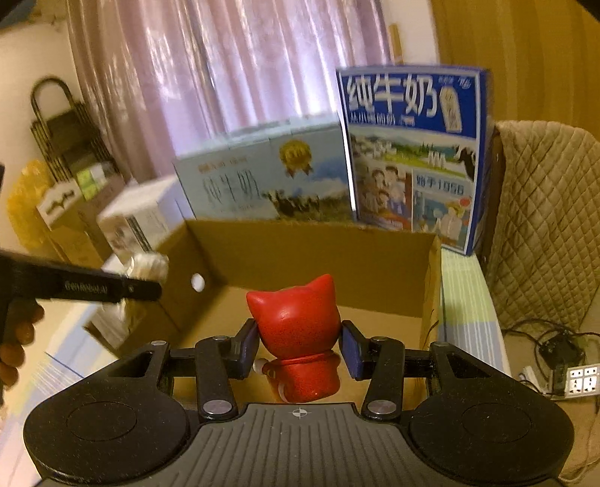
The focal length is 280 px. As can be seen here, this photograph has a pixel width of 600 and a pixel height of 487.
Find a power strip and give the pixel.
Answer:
(578, 378)

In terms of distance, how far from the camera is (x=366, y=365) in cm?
9.4

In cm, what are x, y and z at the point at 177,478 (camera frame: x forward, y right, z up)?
(3.4, -2.1, -3.8)

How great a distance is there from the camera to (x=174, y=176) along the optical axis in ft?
1.810

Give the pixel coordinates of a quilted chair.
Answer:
(544, 225)

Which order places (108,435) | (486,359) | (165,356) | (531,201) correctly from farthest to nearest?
(531,201) > (486,359) > (165,356) > (108,435)

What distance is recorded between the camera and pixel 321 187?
1.377ft

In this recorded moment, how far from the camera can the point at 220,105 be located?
1.213 meters

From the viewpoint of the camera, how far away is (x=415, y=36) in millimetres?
417

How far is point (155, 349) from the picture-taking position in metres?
0.082

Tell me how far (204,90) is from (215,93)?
0.223ft

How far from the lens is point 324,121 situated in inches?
14.75

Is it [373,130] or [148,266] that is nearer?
[148,266]

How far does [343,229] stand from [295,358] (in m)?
0.189

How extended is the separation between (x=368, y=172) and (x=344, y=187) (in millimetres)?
59

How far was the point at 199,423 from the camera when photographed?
5.3cm

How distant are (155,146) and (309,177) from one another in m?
1.458

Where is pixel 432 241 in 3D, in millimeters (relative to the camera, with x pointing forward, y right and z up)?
(250, 128, 18)

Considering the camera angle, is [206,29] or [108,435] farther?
[206,29]

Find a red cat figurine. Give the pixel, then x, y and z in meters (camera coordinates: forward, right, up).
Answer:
[296,318], at (0.121, -0.001, -0.026)
